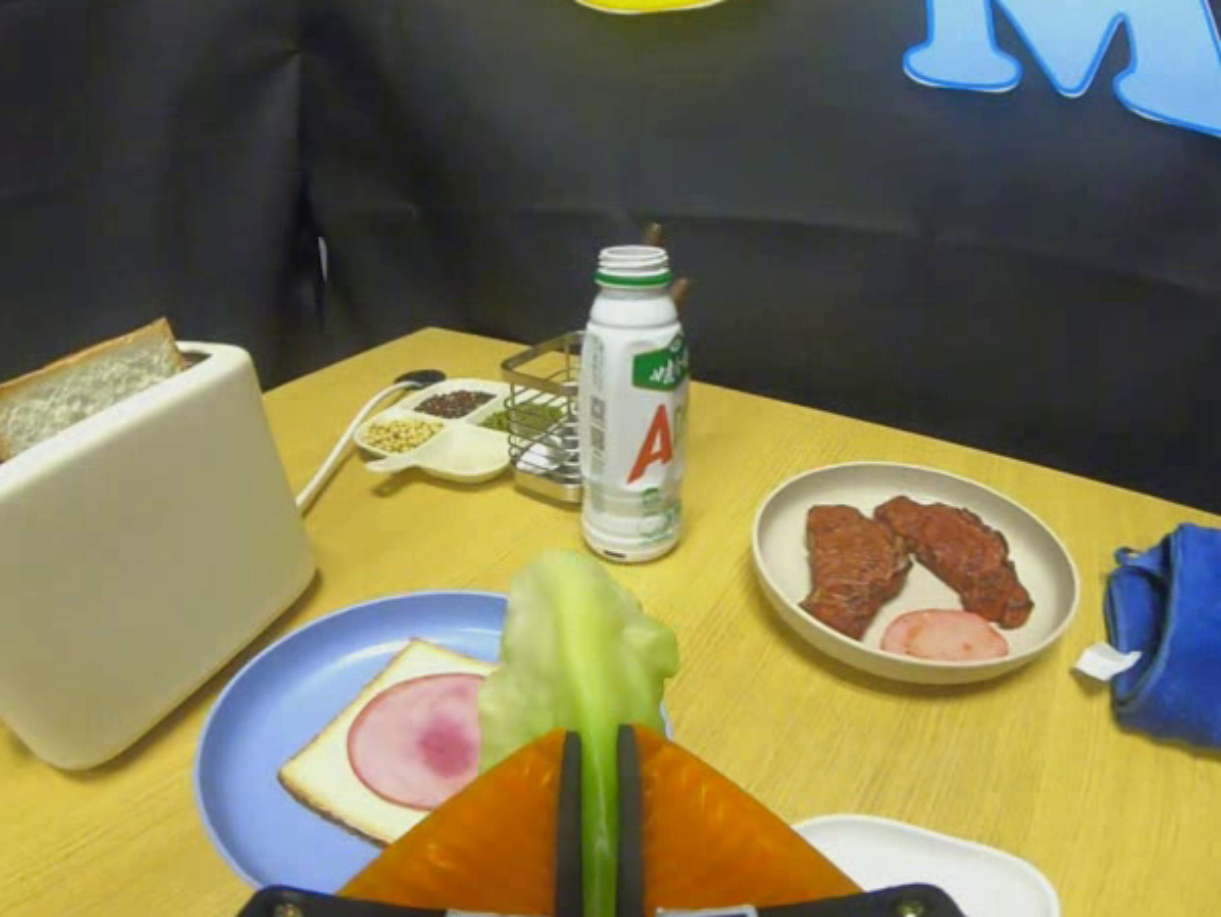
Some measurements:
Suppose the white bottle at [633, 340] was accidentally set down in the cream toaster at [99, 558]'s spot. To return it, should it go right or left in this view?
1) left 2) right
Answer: 2
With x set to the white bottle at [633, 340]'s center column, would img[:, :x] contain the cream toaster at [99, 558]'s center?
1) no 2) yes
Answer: 2
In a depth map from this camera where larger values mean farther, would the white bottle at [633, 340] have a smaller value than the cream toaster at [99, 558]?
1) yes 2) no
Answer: 2
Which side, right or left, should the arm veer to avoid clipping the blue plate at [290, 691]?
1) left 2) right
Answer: 2
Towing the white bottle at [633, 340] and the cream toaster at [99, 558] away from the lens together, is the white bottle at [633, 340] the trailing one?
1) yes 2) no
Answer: 2
